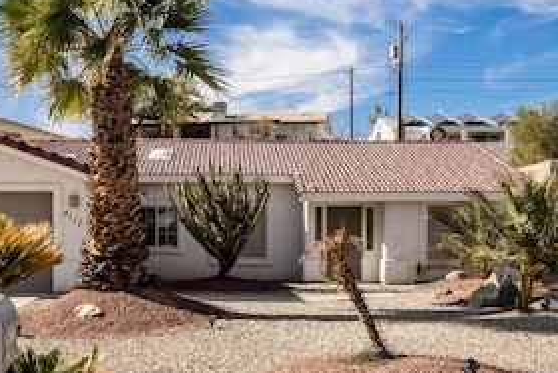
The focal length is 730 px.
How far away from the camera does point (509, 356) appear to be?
9.31 meters

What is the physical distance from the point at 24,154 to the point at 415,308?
894cm

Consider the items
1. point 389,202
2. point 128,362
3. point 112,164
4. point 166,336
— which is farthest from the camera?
point 389,202

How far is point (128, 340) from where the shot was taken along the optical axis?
9964 millimetres

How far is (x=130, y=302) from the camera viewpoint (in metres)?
11.6

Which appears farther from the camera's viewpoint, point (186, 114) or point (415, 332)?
point (186, 114)

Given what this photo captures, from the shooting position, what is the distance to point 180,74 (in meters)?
13.4

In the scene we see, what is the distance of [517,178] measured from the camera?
62.4 feet

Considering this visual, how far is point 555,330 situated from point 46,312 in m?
7.63

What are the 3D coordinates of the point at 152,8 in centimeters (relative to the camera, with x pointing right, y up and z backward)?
(-220, 306, -1244)

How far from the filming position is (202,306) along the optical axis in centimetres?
1275

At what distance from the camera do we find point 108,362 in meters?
8.44

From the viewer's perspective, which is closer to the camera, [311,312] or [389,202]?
[311,312]

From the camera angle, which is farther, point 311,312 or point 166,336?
point 311,312

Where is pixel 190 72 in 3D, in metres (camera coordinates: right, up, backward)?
(-1.63, 2.06, -13.20)

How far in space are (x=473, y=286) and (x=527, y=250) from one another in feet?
14.1

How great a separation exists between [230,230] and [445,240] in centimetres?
510

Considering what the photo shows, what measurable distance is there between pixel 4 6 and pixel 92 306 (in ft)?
17.7

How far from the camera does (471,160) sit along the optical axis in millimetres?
23175

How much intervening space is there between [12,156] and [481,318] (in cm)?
1035

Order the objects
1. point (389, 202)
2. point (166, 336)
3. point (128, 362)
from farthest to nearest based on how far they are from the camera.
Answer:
1. point (389, 202)
2. point (166, 336)
3. point (128, 362)

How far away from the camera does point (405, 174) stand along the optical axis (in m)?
21.4

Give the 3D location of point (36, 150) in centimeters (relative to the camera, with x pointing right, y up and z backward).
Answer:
(-546, 81, -1591)
